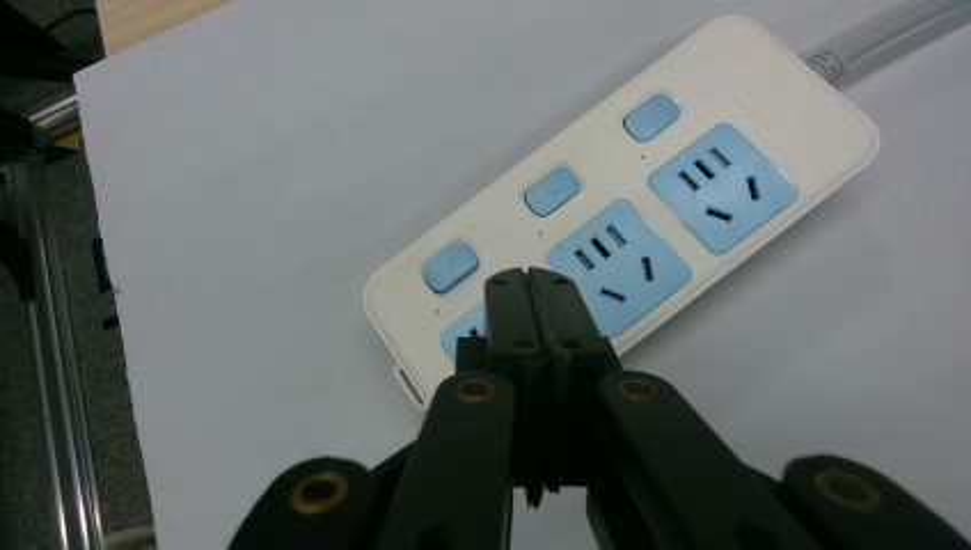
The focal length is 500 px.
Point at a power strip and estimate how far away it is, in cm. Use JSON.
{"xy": [736, 69], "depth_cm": 16.5}
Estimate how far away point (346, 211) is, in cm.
21.0
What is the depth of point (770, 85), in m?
0.16
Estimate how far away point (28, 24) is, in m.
1.27
